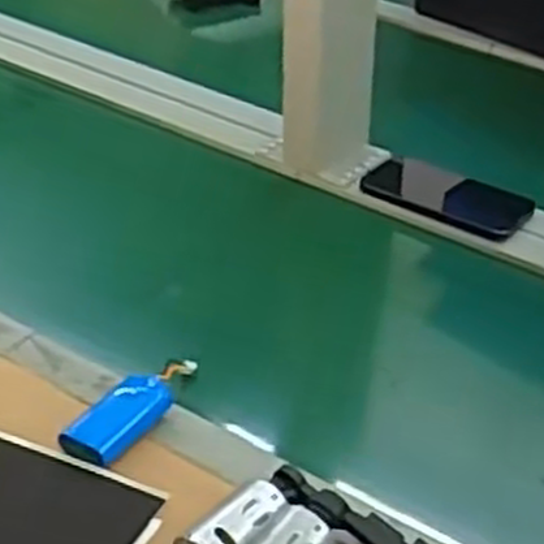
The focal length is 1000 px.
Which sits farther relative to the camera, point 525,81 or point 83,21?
point 83,21

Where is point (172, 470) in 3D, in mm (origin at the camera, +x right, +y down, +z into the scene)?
(-59, 119, 598)

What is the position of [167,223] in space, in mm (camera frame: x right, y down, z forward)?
(-120, -55, 1200)

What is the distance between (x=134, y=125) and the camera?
117.5 centimetres

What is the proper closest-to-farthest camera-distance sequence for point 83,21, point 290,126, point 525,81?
point 290,126 → point 525,81 → point 83,21

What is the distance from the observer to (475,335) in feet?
4.356

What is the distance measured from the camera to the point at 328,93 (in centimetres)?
87.5

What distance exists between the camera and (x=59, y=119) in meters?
1.215

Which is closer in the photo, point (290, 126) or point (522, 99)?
point (290, 126)

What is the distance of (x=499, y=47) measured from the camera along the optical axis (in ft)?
3.883

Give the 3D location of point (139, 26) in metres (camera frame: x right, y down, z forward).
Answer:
(-0.197, -0.370, 1.611)

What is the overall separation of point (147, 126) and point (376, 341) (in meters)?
0.480

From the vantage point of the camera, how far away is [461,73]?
124.1 cm

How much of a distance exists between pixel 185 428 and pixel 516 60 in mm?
735

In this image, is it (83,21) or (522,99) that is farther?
(83,21)

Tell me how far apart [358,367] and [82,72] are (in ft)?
1.744

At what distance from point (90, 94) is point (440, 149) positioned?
1.423 feet

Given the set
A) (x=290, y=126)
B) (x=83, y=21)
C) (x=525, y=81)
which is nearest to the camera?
(x=290, y=126)

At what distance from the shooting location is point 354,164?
3.017 feet

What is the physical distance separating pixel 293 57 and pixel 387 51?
1.531ft

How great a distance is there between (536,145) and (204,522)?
0.813 metres

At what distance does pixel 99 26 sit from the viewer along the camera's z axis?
64.51 inches

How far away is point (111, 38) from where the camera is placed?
1.639 metres
